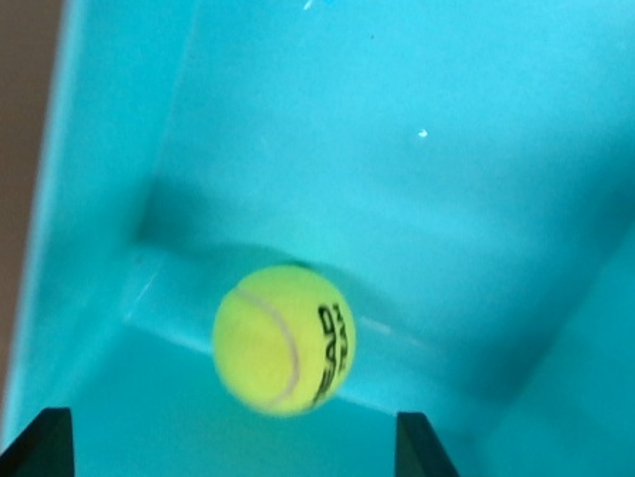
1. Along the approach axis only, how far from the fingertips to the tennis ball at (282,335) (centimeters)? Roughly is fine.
7 centimeters
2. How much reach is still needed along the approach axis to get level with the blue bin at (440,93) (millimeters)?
84 millimeters
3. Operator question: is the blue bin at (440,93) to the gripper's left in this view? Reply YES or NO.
NO
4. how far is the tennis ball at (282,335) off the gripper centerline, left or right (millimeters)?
14 millimeters right
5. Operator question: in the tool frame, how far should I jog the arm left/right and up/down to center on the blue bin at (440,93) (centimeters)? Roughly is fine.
8 centimeters right; 11 centimeters up
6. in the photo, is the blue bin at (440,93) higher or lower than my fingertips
higher
